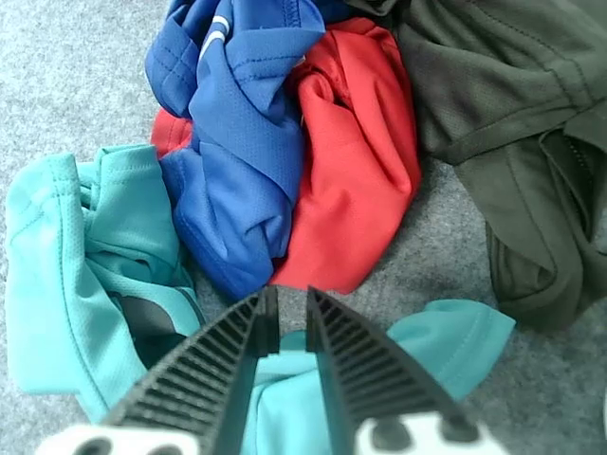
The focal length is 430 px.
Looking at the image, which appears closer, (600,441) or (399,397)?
(399,397)

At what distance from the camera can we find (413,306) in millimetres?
215

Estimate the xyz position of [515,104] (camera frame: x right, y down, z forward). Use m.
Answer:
(0.086, -0.049, 0.172)

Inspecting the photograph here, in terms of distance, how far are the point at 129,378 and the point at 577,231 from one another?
0.189 m

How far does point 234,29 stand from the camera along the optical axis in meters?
0.173

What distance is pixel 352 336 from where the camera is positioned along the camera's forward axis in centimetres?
10.6

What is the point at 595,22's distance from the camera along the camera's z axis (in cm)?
18.2

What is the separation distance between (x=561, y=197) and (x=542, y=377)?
0.082 meters

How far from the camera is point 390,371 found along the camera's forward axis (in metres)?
0.093

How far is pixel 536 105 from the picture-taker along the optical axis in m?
0.166

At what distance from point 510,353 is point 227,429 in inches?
6.29

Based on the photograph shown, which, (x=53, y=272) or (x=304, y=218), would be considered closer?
(x=53, y=272)

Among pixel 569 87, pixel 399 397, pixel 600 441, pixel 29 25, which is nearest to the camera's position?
pixel 399 397

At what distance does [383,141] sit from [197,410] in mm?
135

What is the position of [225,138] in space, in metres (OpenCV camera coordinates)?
(-0.031, -0.037, 0.175)

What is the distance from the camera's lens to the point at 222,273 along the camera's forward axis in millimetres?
212

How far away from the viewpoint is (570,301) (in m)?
0.179

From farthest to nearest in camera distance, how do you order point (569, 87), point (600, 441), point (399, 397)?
point (600, 441) → point (569, 87) → point (399, 397)

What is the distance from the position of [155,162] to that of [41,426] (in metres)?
0.160

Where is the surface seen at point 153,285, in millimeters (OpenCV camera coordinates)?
(-65, 25, 188)

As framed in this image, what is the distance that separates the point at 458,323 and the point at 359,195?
0.066 m

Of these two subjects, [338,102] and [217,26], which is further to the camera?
[338,102]

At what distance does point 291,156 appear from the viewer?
180 mm
